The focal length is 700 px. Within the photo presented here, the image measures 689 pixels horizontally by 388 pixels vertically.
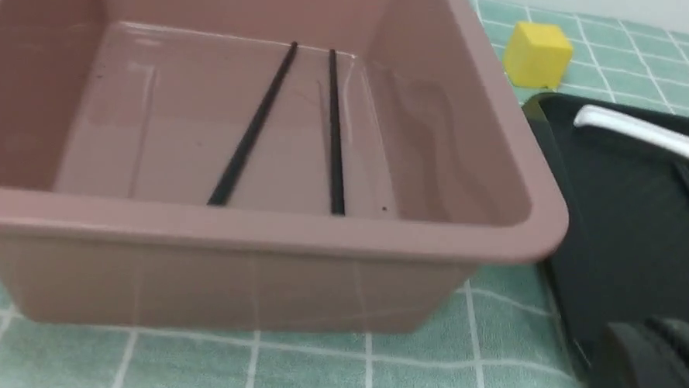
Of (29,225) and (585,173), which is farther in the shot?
(585,173)

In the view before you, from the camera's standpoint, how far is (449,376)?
0.287 metres

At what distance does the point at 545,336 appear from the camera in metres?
0.315

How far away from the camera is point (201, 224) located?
0.676 ft

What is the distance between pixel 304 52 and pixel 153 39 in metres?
0.096

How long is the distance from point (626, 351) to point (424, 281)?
153mm

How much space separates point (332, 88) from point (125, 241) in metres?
0.240

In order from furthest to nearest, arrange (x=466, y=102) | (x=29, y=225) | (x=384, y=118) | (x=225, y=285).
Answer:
(x=384, y=118) > (x=466, y=102) > (x=225, y=285) > (x=29, y=225)

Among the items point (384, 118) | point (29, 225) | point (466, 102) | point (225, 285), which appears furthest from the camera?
point (384, 118)

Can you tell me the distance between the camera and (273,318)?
0.275 meters

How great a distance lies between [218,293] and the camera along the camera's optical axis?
0.254m

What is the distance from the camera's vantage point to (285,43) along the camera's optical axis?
46.7 centimetres

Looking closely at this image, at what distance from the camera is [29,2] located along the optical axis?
1.000ft

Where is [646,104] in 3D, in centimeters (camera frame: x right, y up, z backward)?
(22.4, 6.6, -51.4)

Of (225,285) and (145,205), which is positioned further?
(225,285)

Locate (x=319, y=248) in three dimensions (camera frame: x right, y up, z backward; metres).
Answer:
(-0.008, -0.017, -0.212)

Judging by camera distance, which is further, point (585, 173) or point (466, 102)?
point (585, 173)

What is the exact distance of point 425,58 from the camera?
0.376 metres

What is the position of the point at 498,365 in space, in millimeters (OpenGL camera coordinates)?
(66, -73, -296)

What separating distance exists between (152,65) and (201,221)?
0.237 metres

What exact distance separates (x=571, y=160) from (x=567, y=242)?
10.6cm

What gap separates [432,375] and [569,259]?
0.090m

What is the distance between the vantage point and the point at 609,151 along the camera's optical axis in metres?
0.442
